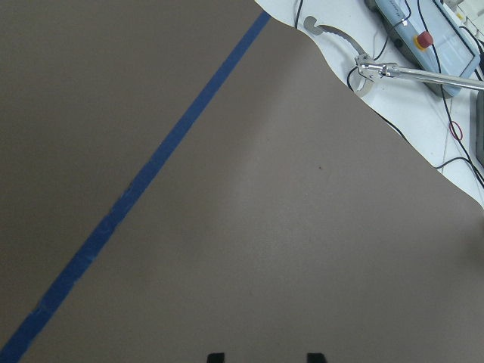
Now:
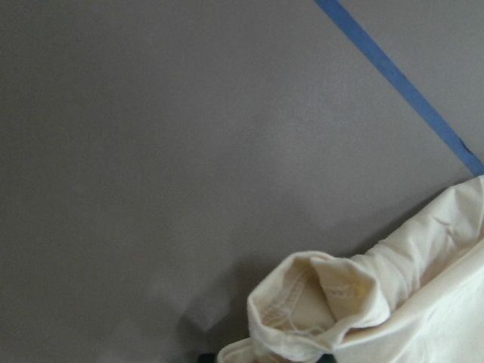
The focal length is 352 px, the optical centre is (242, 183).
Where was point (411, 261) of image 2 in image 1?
out of view
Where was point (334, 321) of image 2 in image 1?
out of view
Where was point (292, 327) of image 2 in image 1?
out of view
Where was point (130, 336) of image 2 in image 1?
out of view
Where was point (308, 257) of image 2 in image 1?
out of view
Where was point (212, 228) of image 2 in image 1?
out of view
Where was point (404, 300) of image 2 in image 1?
out of view
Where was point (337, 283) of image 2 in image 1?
out of view
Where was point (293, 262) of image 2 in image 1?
out of view
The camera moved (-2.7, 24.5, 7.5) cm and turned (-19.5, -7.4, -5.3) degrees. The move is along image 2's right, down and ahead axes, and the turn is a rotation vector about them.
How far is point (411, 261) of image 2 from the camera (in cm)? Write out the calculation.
Same point in image 1: out of view, so can't triangulate
Estimated depth ≈ 18.2 cm
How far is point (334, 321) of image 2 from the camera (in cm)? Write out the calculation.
Same point in image 1: out of view, so can't triangulate
Estimated depth ≈ 15.4 cm
